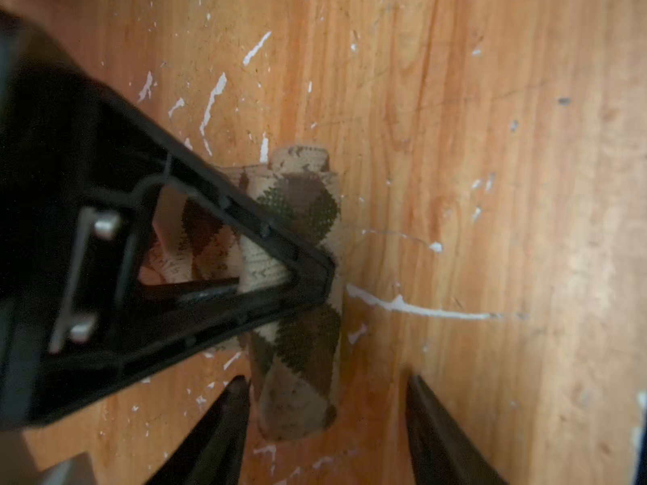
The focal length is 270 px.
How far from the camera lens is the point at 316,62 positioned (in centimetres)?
11.2

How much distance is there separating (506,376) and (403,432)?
1.67 inches

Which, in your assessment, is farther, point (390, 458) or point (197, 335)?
point (390, 458)

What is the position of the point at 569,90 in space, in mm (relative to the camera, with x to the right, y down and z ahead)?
(70, -41, 77)

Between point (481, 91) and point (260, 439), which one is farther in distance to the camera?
point (260, 439)

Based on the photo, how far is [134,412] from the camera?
190 millimetres

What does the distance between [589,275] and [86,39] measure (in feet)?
1.038

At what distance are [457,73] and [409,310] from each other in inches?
3.07

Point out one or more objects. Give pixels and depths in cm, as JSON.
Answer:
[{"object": "argyle sock", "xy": [299, 356], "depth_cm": 9.6}]

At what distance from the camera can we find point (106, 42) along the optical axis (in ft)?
0.609

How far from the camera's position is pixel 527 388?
8.6cm

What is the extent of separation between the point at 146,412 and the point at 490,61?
0.253 meters

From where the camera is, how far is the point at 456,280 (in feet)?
0.307

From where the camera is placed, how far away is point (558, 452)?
84 mm

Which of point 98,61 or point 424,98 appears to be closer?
point 424,98

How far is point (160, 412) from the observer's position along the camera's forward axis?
17.5 centimetres

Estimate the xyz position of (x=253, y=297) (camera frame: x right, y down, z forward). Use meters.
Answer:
(-0.022, 0.016, 0.086)

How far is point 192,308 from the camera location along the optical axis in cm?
7.8
